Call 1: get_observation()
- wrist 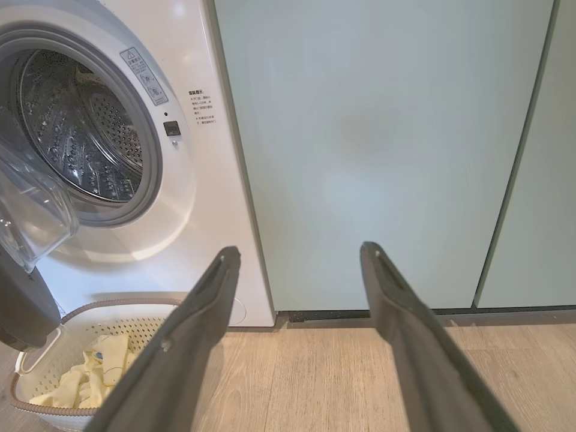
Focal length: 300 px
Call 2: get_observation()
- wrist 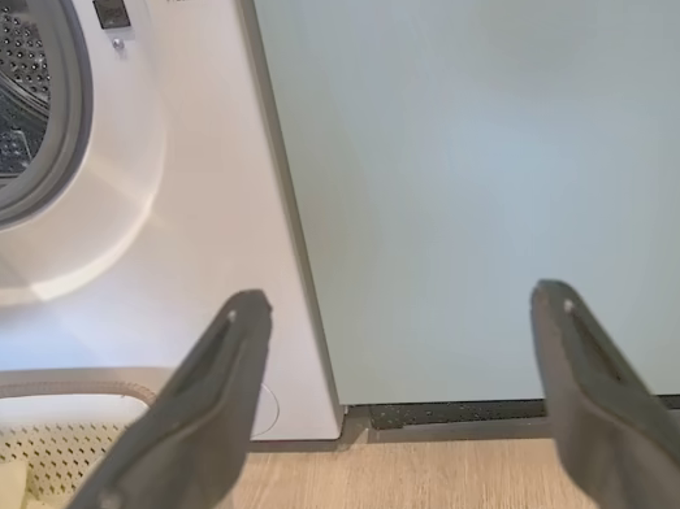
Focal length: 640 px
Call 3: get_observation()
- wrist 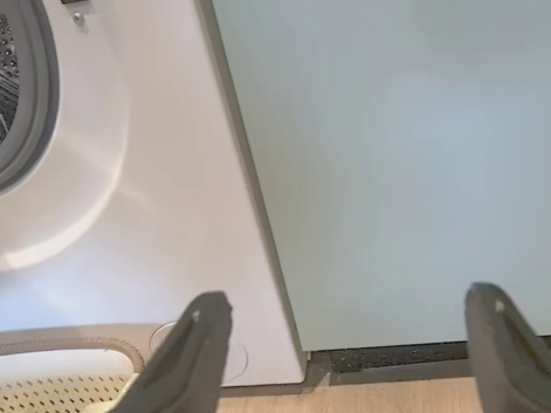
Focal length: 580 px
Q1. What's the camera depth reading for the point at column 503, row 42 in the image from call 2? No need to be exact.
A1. Roughly 43 centimetres

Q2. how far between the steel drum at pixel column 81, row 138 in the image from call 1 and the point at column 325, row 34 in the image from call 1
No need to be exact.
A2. Roughly 48 centimetres

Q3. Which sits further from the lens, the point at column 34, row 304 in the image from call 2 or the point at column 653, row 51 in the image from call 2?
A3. The point at column 34, row 304 in the image from call 2

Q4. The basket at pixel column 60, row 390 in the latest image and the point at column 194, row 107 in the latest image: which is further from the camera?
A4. The basket at pixel column 60, row 390 in the latest image

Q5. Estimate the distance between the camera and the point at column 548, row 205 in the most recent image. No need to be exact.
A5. Roughly 50 centimetres

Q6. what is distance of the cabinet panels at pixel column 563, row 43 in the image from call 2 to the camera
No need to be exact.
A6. Roughly 43 centimetres

